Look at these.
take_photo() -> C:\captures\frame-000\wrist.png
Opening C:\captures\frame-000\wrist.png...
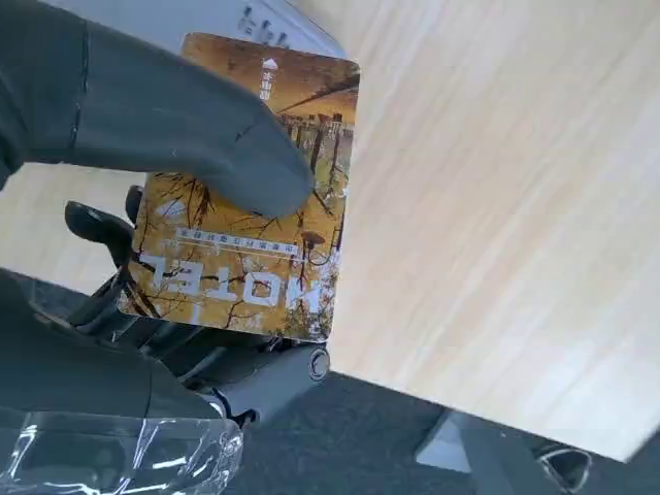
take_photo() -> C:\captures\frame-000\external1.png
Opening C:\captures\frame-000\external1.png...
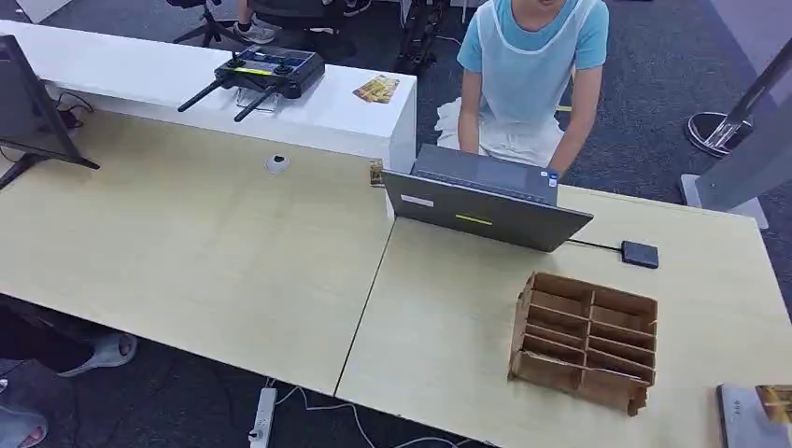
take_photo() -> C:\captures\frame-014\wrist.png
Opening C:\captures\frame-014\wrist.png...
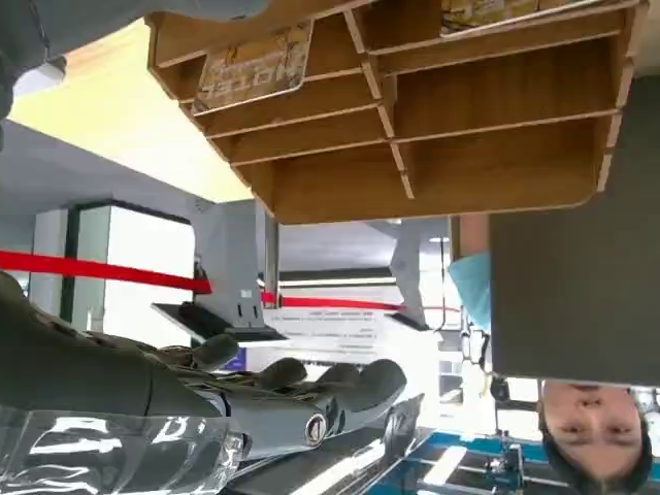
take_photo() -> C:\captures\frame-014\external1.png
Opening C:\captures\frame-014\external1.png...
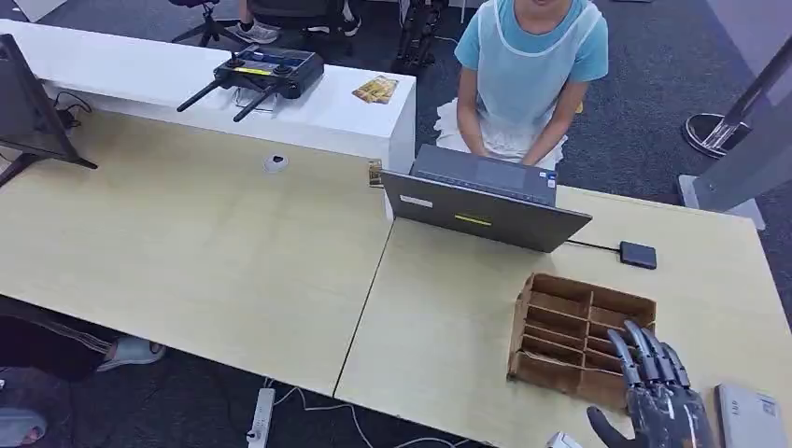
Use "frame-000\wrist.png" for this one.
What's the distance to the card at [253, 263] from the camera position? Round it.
I'd estimate 11 cm.
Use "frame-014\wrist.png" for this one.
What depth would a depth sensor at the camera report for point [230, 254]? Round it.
Its depth is about 161 cm.
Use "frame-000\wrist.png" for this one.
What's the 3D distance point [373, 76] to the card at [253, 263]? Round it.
That's roughly 14 cm.
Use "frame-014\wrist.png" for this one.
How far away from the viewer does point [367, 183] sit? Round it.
I'd estimate 29 cm.
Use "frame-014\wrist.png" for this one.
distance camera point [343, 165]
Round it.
Estimated at 30 cm.
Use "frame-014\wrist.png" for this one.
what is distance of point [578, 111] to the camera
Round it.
Somewhere near 21 cm.
